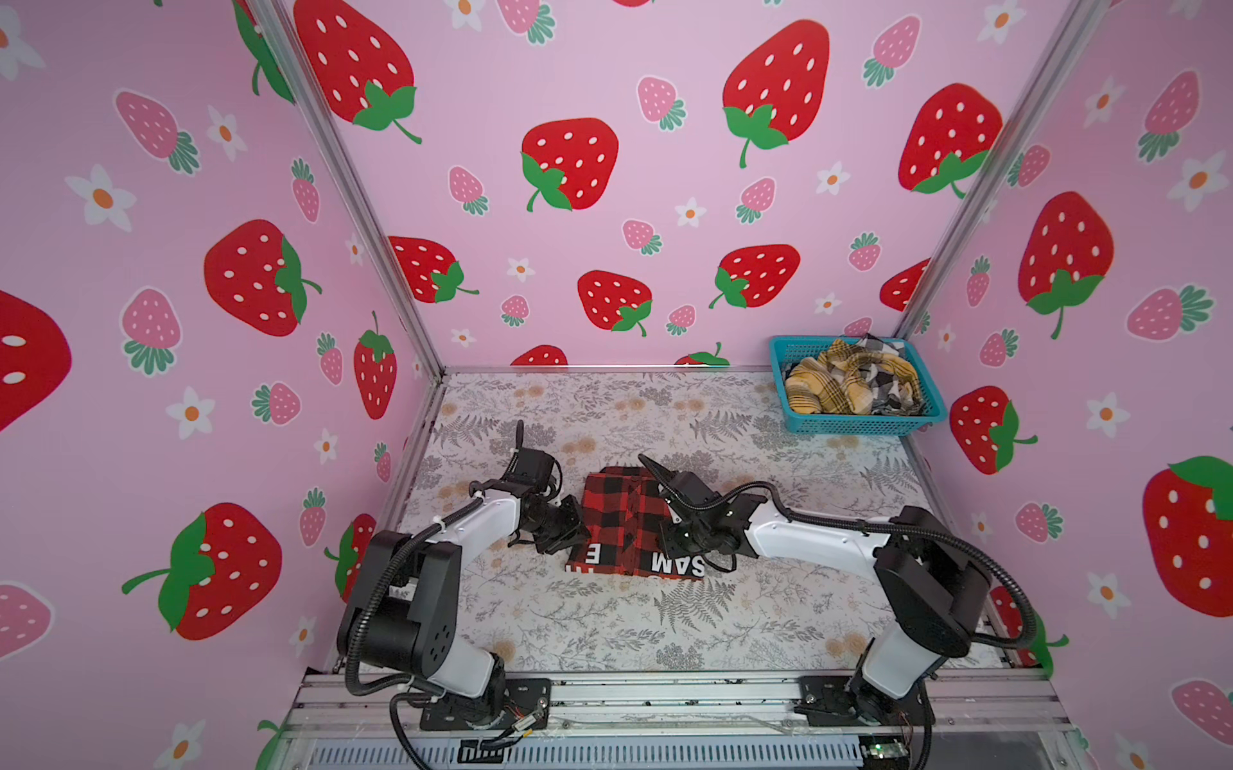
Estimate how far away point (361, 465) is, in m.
0.99
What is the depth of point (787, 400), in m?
1.03
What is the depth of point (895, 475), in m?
1.03
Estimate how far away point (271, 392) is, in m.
0.71
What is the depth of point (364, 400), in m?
0.95
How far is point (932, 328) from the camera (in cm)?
109.8
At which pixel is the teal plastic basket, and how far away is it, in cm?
(828, 386), 105.8 cm
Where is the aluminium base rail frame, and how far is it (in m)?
(321, 721), 0.744 m
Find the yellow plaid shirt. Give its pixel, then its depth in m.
(834, 382), 1.059 m
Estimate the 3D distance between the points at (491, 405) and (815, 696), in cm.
89.9
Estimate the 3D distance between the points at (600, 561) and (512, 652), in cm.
21.0
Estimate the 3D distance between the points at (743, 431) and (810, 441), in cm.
15.3
